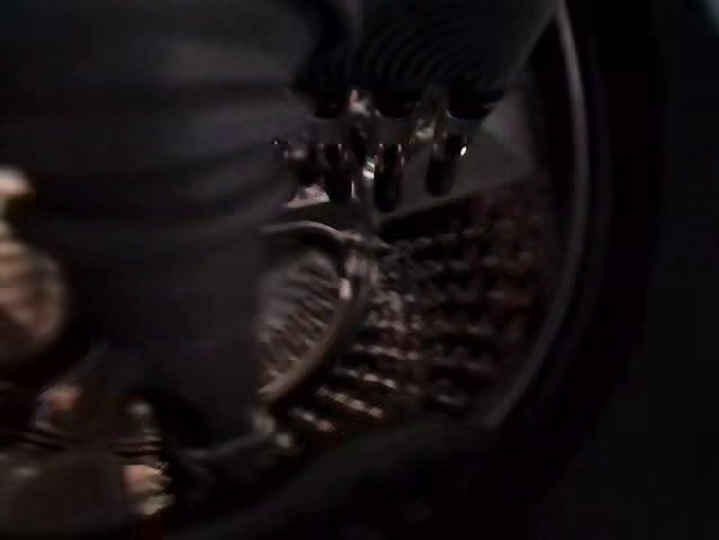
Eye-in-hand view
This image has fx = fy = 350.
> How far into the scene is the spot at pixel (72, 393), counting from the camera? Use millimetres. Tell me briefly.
Somewhere near 127 millimeters.
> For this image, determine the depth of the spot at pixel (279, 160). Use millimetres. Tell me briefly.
I'd say 80 millimeters.
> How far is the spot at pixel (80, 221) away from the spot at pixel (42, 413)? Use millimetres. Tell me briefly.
Looks like 97 millimeters.
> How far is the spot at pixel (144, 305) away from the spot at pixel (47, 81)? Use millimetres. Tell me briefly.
I get 49 millimeters.
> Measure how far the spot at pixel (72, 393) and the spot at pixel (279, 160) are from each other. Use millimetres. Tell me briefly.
About 115 millimeters, straight-line.
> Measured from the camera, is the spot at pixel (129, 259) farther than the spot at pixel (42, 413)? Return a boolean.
False
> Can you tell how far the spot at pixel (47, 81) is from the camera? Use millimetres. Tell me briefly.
Around 65 millimeters.
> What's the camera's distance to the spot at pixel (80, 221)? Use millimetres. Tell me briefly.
Roughly 73 millimeters.
